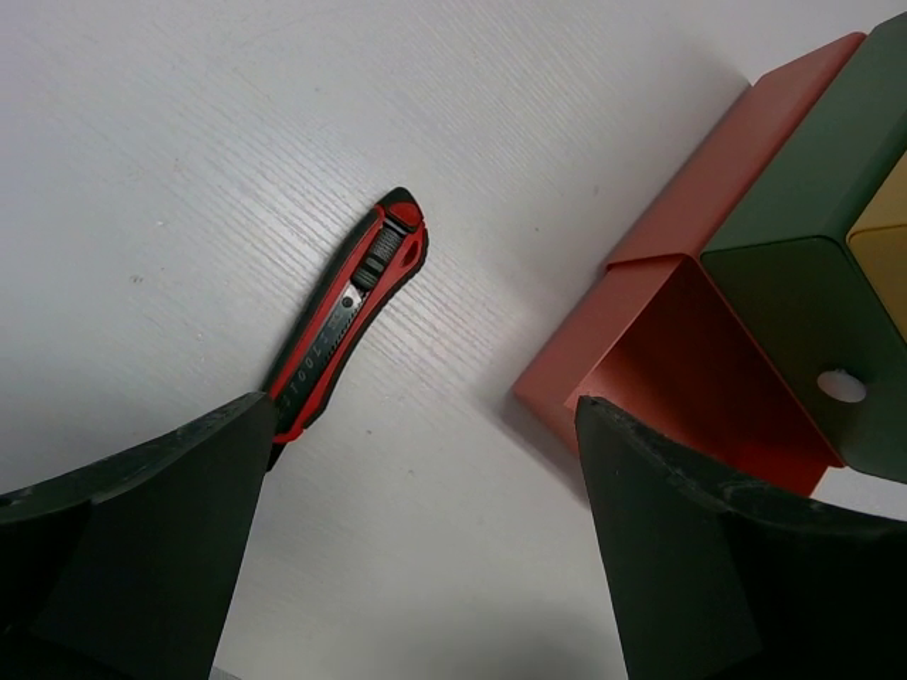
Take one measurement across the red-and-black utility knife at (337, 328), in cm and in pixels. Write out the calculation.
True size: about 3.0 cm
Edges: (306, 307), (356, 341)
Size in pixels = sqrt((356 - 306)^2 + (341 - 307)^2) = 60 px
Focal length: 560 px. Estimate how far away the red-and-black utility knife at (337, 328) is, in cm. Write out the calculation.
Depth = focal length * true size / size in pixels = 560 * 3.0 / 60 = 28.0 cm
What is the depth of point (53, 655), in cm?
7.1
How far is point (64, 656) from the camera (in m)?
0.073
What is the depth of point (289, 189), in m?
0.282
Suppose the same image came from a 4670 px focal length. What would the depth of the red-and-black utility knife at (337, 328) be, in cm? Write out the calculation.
Depth = focal length * true size / size in pixels = 4670 * 3.0 / 60 = 233.5 cm
